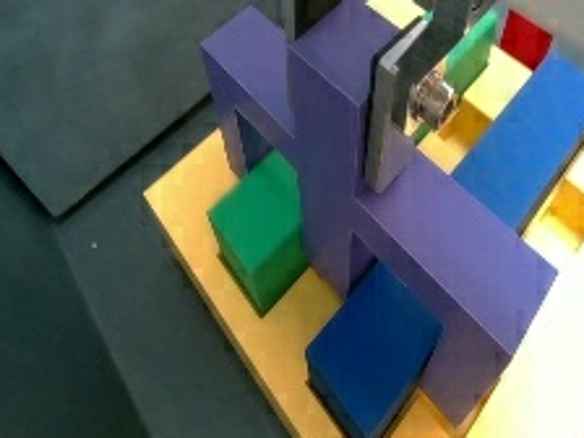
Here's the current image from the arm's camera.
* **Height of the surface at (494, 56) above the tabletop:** 5.3 cm.
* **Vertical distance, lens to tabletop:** 24.2 cm.
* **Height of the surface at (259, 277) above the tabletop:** 7.6 cm.
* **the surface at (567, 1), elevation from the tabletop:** 20.5 cm.
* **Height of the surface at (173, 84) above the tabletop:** 2.2 cm.
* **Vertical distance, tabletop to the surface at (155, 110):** 1.7 cm.
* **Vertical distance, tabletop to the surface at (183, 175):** 5.2 cm.
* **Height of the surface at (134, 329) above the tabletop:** 0.0 cm.
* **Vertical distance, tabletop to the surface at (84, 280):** 0.0 cm.
